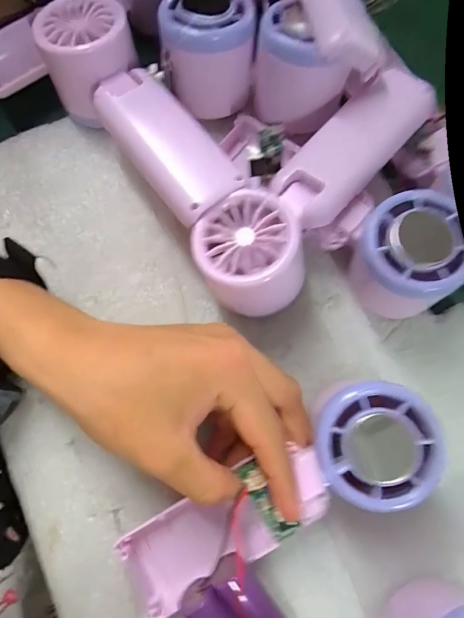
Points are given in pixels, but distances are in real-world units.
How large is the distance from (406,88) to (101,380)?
224 millimetres

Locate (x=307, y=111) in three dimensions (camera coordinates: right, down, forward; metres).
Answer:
(0.046, -0.120, 0.252)

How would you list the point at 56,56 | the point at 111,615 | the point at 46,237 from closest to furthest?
the point at 111,615 → the point at 56,56 → the point at 46,237

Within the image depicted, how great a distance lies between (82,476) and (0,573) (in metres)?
0.053

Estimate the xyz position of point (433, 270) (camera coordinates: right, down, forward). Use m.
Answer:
(0.098, -0.019, 0.201)

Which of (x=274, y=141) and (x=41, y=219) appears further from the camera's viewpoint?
(x=41, y=219)

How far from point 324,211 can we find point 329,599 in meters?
0.206

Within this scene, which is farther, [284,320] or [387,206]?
[284,320]

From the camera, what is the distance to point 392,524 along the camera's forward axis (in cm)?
22.5

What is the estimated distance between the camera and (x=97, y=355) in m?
0.185

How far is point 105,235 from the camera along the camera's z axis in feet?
0.872

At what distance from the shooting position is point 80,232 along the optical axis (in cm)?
26.5

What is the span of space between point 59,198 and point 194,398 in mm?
173

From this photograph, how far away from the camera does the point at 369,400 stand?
7.39 inches

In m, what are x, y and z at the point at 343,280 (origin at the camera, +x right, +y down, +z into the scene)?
(0.070, -0.018, 0.259)

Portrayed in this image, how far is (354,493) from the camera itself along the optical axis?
0.185m

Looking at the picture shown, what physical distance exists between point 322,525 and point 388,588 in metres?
0.044

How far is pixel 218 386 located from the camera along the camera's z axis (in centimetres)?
17.9

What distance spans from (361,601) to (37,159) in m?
0.323

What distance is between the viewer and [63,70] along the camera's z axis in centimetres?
24.2

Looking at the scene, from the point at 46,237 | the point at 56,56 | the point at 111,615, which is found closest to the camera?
the point at 111,615

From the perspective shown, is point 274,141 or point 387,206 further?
point 274,141

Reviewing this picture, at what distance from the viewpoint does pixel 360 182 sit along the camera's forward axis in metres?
0.229
